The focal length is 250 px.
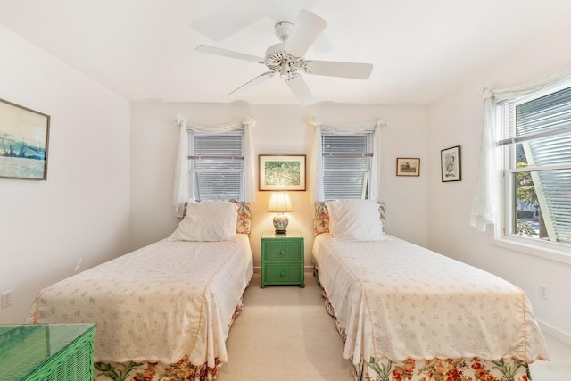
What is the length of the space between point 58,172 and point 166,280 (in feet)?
5.71

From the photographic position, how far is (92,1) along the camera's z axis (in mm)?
1608

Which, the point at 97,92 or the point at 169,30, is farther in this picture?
the point at 97,92

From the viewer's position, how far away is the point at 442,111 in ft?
10.8

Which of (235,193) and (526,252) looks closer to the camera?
(526,252)

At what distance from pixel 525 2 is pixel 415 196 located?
7.77 ft

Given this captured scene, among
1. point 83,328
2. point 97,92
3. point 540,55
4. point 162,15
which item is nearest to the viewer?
point 83,328

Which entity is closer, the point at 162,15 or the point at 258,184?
the point at 162,15

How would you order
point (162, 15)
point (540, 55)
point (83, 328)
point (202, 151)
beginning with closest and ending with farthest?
1. point (83, 328)
2. point (162, 15)
3. point (540, 55)
4. point (202, 151)

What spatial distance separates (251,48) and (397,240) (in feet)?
8.00

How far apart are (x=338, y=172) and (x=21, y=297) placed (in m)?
3.43

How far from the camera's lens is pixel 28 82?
2.08m

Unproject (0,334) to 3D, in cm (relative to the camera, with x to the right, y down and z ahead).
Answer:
(-120, 61, 107)

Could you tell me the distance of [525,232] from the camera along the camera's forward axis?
7.61 ft

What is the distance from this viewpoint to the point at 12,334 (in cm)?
108

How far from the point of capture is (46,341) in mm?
1039

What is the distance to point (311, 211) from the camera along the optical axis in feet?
11.6

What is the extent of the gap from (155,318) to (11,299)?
1.48m

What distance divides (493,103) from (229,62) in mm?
2542

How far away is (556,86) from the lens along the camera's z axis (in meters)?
1.98

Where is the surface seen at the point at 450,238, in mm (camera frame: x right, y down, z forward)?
(2034, 595, 3143)

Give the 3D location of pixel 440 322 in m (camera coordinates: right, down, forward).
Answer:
(0.87, 0.74, 1.43)

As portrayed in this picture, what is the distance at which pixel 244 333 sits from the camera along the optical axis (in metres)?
2.11
